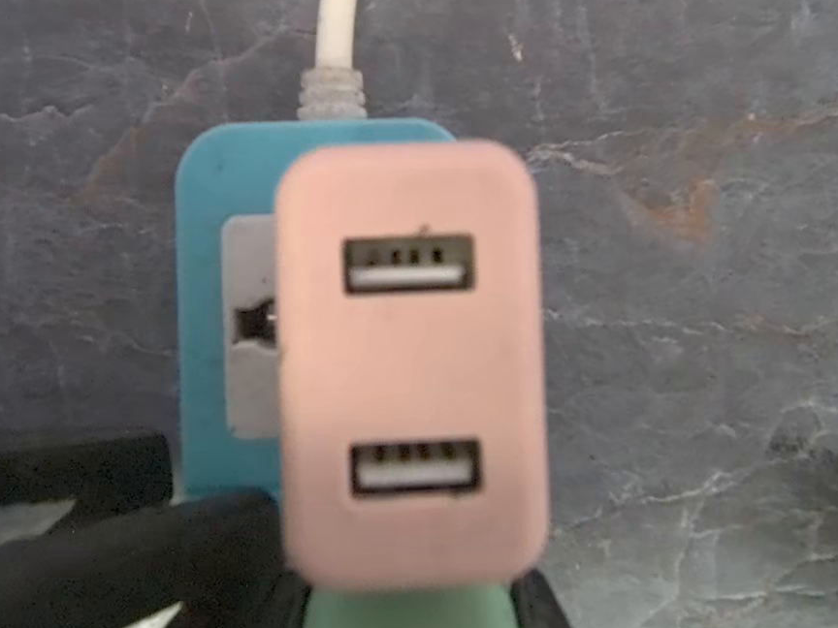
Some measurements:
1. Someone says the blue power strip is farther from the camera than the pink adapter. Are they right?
yes
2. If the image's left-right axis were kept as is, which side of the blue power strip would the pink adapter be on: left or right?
right
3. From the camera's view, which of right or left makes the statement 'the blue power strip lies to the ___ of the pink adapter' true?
left
